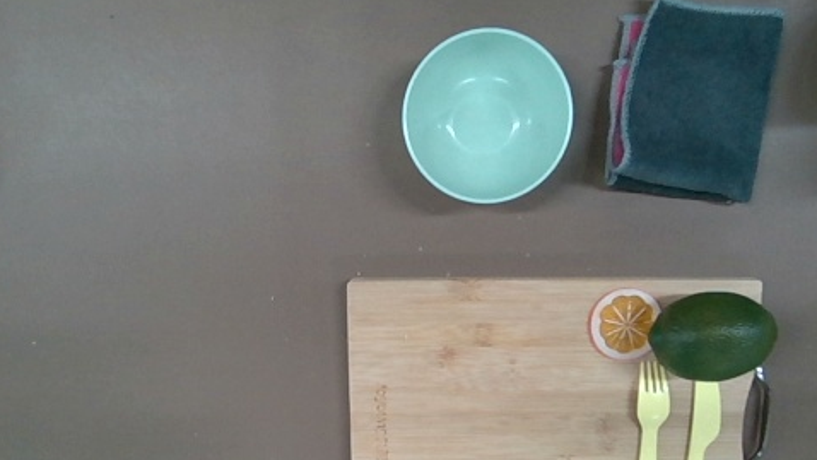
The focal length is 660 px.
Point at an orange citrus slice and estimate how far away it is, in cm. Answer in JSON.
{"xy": [623, 317], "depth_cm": 52.3}
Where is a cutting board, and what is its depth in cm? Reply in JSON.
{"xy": [498, 433], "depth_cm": 55.3}
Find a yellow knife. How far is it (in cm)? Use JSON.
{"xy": [706, 394], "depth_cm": 53.3}
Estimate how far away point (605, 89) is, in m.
0.510
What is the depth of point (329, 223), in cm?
54.3
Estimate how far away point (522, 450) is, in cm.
55.5
